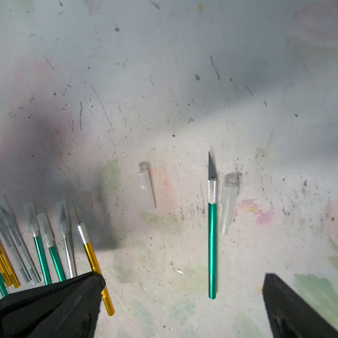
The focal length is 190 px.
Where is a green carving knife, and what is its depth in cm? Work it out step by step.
Pixel: (211, 234)
Endpoints: (212, 158), (212, 299)
Size in the image = 299 - 158 = 141 px
True size ≈ 13.4 cm
Distance = focal length · true size / size in the image = 190 · 13.4 / 141 = 18.1 cm
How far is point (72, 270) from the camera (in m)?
0.28
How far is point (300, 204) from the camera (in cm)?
14.9
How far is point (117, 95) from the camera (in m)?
0.20
